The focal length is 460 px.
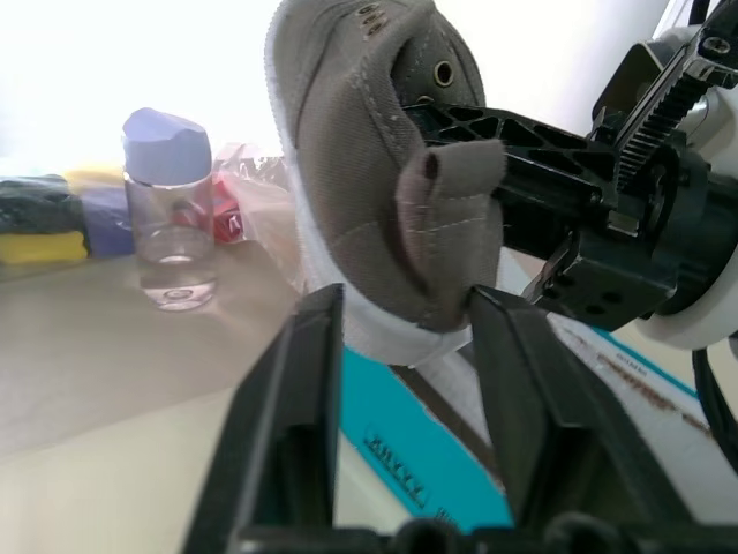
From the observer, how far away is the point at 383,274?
110 millimetres

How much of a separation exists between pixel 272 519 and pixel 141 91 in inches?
18.51

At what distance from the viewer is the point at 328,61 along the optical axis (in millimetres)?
118

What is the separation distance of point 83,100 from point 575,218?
464mm

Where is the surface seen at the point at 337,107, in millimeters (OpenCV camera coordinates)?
(-7, -41, 107)

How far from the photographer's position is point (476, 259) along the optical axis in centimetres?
10.8

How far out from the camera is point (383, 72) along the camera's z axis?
10.7 centimetres

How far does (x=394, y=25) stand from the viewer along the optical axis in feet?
0.367

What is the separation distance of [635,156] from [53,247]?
45.7 centimetres

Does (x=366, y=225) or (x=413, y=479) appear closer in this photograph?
(x=366, y=225)

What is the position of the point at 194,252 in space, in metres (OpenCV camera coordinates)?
(-0.146, -0.022, 0.380)

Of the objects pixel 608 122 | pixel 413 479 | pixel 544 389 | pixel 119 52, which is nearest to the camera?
pixel 544 389

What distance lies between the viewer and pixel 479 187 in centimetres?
9.6

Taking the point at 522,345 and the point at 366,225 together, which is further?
the point at 366,225

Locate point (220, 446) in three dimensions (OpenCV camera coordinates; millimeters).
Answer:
(-22, 25, 68)

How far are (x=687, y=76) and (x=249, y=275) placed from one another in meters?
0.388

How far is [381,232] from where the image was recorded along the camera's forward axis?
10.9 cm

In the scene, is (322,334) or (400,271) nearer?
(322,334)

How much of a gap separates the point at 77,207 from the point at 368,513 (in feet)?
1.138

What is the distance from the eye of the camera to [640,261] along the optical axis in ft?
0.373

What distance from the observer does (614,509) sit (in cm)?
6.6

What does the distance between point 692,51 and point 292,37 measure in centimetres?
10.3

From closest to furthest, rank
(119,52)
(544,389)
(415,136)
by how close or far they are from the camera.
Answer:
(544,389)
(415,136)
(119,52)
